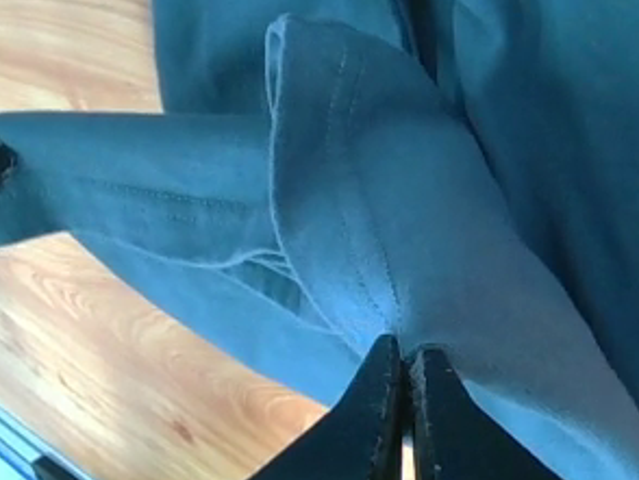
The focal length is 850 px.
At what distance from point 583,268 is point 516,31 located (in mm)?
64

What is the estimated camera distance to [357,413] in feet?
0.336

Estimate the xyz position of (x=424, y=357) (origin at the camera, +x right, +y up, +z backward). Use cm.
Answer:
(1.6, -1.8, -12.5)

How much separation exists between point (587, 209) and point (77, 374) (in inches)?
16.22

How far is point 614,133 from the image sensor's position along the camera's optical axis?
193mm

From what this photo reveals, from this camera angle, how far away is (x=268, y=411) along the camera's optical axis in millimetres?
396

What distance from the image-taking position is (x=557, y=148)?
208 millimetres

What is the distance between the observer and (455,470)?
83mm

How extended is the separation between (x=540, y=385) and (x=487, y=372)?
1.5cm

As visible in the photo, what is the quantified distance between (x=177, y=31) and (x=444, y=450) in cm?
24.0

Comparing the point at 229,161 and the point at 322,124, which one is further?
the point at 229,161

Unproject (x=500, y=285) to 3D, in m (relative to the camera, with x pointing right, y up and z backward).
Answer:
(0.040, -0.010, -0.183)

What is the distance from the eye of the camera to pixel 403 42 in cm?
22.8

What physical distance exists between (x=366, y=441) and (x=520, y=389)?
0.082 metres

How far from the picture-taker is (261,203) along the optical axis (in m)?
0.243

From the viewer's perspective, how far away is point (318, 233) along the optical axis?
0.185m

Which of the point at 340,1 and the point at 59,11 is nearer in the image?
the point at 340,1

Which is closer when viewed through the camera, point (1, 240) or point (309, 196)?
point (309, 196)

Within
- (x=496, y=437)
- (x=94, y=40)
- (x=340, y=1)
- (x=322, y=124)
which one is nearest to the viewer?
(x=496, y=437)

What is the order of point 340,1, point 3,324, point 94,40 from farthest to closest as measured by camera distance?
point 3,324
point 94,40
point 340,1

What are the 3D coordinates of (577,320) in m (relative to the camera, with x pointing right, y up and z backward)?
(0.060, -0.019, -0.192)

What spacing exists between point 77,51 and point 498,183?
0.740 feet

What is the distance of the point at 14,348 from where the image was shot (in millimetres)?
606
